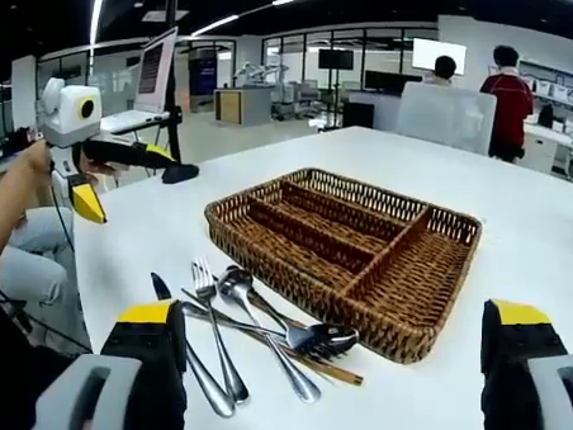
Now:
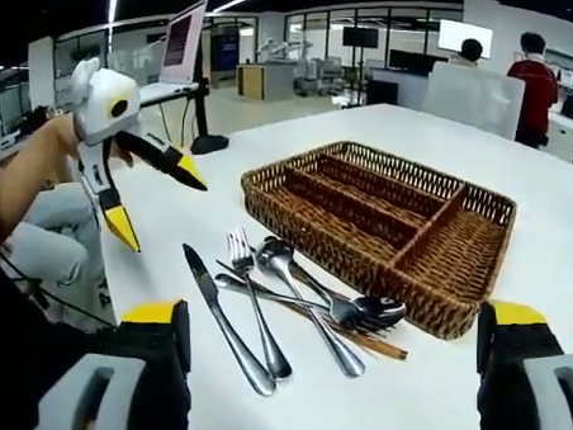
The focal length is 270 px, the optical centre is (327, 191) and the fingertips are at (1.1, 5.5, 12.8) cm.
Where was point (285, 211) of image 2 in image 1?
[244, 241]
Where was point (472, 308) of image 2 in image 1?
[425, 334]
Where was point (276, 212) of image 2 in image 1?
[237, 242]
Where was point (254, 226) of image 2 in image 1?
[217, 255]
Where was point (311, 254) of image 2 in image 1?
[270, 282]
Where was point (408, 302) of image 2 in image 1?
[363, 329]
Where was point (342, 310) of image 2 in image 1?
[298, 336]
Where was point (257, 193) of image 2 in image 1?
[219, 224]
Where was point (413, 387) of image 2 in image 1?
[370, 410]
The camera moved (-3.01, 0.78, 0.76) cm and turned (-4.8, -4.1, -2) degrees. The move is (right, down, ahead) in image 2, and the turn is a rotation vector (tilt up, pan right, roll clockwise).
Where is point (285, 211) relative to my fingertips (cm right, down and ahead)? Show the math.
In image 1: (244, 241)
Lens distortion: too large to triangulate
Depth by eye ≈ 31.5 cm
Right of the camera = (x − centre x) × depth / focal length = (285 − 327) × 31.5 / 270 = -4.9 cm
Down from the camera = (y − centre y) × depth / focal length = (211 − 191) × 31.5 / 270 = 2.3 cm
From the fingertips = (right, down, depth) − fingertips = (-4.9, 2.3, 31.5) − (1.1, 5.5, 12.8) = (-6.0, -3.2, 18.7) cm
Between the fingers? no
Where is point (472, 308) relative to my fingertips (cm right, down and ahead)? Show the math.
In image 1: (425, 334)
Lens distortion: too large to triangulate
Depth by eye ≈ 18.8 cm
Right of the camera ≈ 12.2 cm
Down from the camera ≈ 10.0 cm
From the fingertips = (right, down, depth) − fingertips = (12.2, 10.0, 18.8) − (1.1, 5.5, 12.8) = (11.1, 4.5, 6.0) cm
Between the fingers? no
